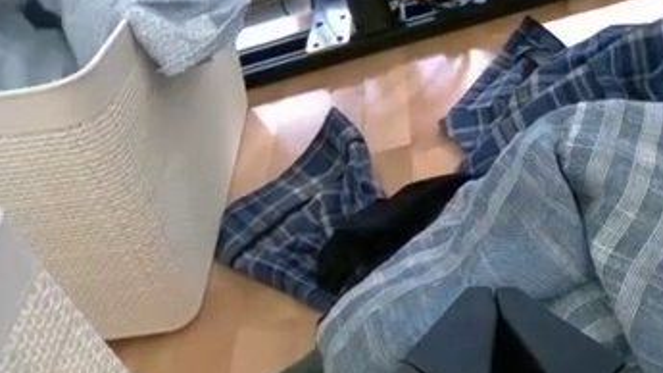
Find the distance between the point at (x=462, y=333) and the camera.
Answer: About 8.2 cm.
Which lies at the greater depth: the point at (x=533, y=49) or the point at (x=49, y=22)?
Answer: The point at (x=533, y=49).
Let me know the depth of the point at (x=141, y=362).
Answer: About 46.7 cm.
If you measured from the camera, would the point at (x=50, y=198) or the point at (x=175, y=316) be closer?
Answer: The point at (x=50, y=198).
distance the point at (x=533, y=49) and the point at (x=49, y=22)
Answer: About 40.3 cm.
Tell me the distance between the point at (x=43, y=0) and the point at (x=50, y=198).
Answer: About 14.1 cm.
